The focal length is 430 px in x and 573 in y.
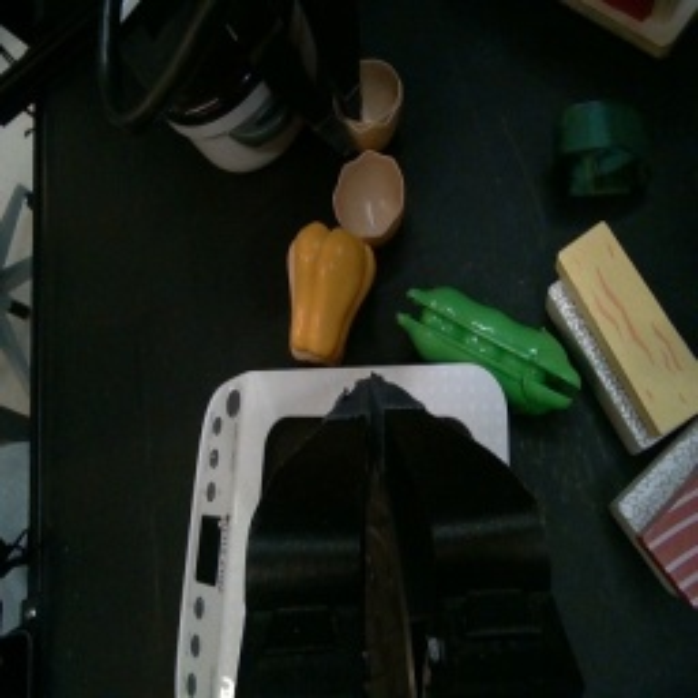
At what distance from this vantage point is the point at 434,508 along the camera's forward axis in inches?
3.02

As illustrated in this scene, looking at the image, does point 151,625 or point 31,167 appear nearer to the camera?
point 151,625

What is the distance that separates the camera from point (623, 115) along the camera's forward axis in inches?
8.17

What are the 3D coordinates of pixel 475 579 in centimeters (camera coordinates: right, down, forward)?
(2.1, 2.9, 7.1)

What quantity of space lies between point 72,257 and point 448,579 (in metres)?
0.396

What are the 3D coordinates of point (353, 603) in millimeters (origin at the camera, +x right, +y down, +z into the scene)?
(0, 32, 72)

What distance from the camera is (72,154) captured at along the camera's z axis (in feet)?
1.309

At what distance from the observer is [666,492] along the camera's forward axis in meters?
0.178

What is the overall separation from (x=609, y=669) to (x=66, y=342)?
388 mm

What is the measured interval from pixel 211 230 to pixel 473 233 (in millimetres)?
188

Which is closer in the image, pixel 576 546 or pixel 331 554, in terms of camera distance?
pixel 331 554

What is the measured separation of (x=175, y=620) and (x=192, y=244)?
0.192m

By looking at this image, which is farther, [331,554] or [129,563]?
[129,563]

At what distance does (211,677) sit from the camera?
22.1 centimetres

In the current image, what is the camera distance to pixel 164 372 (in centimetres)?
29.8

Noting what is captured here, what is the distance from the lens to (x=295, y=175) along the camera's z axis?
0.988 ft

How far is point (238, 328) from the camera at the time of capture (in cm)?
28.6

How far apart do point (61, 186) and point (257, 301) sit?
248 millimetres

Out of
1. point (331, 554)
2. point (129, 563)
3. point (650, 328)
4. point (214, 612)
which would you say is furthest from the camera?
point (129, 563)

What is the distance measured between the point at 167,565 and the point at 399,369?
6.80 inches

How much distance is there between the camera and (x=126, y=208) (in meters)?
0.353

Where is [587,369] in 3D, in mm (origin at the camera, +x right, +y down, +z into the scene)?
(113, 8, 203)

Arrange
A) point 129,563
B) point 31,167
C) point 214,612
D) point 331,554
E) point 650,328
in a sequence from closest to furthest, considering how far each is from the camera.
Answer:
point 331,554 < point 650,328 < point 214,612 < point 129,563 < point 31,167
